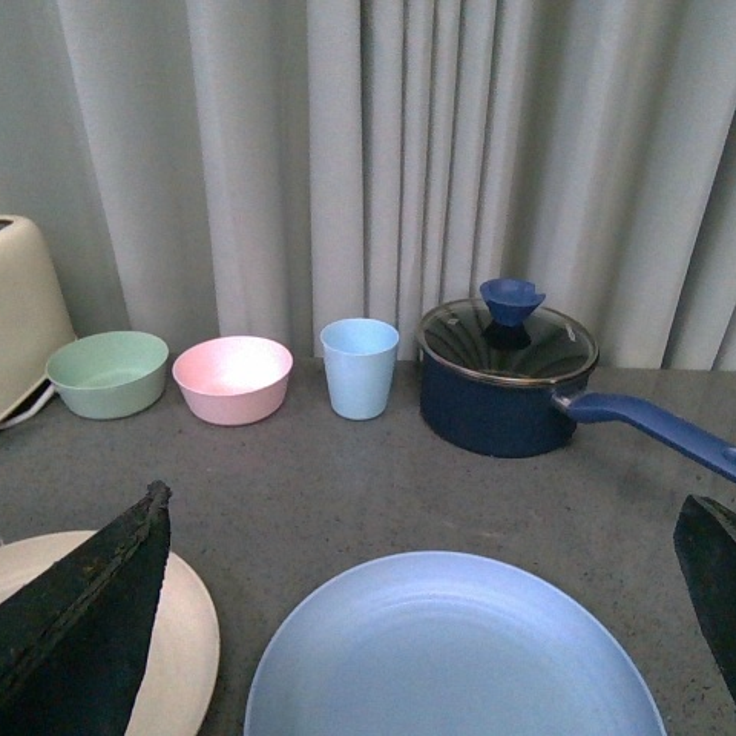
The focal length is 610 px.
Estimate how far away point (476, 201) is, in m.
0.620
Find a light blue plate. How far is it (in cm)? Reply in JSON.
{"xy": [453, 652], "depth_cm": 38.1}
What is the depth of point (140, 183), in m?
0.632
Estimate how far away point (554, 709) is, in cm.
35.0
